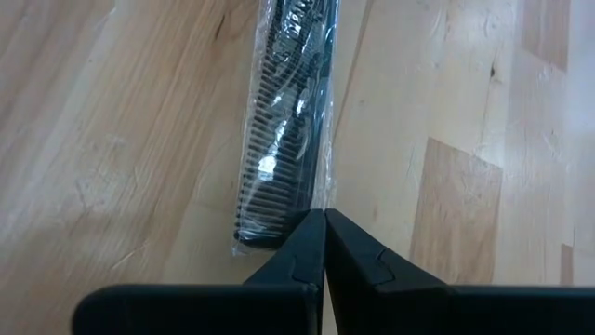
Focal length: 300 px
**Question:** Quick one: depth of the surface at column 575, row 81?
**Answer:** 137 millimetres

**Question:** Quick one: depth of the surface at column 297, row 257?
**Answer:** 68 millimetres

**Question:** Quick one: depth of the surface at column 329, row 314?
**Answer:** 93 millimetres

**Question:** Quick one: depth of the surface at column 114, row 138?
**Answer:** 78 millimetres

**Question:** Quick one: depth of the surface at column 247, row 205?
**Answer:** 86 millimetres

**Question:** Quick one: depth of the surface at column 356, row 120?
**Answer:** 100 millimetres

